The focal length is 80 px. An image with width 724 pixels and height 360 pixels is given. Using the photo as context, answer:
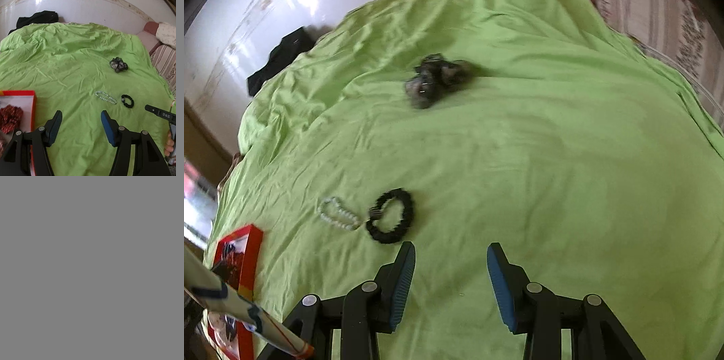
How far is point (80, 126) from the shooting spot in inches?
7.16

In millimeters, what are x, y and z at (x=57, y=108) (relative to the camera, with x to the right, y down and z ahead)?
(-78, 55, 203)

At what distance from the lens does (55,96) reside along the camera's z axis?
23.0cm

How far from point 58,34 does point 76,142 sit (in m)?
0.486

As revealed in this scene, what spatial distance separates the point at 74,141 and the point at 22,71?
13.16 inches

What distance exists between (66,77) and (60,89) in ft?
0.207

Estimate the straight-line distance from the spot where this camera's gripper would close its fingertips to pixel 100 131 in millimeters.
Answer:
95

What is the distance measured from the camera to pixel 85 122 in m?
0.192

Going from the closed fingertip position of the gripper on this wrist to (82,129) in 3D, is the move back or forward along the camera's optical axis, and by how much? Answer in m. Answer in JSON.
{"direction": "forward", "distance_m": 0.049}

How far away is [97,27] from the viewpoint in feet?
1.366

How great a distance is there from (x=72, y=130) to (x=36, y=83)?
0.195m

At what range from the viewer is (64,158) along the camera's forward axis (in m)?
0.121

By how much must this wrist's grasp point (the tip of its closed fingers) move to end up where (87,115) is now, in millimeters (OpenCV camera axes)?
(10, 32, 77)

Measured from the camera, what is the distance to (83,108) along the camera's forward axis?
219 millimetres

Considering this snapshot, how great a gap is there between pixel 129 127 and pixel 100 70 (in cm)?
26.1

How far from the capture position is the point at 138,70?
1.401ft

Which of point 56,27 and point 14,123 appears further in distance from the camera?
point 56,27

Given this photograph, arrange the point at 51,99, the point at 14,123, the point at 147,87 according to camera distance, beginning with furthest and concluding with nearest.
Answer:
the point at 147,87
the point at 51,99
the point at 14,123

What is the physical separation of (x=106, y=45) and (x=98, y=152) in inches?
19.85

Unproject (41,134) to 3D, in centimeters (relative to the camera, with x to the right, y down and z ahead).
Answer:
(-4.3, 4.3, 6.0)

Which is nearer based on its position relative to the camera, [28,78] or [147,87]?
[28,78]

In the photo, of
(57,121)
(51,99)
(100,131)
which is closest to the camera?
(57,121)

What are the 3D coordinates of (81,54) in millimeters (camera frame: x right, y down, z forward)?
(-31, -174, 404)

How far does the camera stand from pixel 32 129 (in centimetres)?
13.4

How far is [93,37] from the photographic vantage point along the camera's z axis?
409 mm

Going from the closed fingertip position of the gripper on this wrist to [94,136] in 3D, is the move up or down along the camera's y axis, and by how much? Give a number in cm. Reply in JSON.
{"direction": "down", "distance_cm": 7.4}

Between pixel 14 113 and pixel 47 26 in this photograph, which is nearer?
pixel 14 113
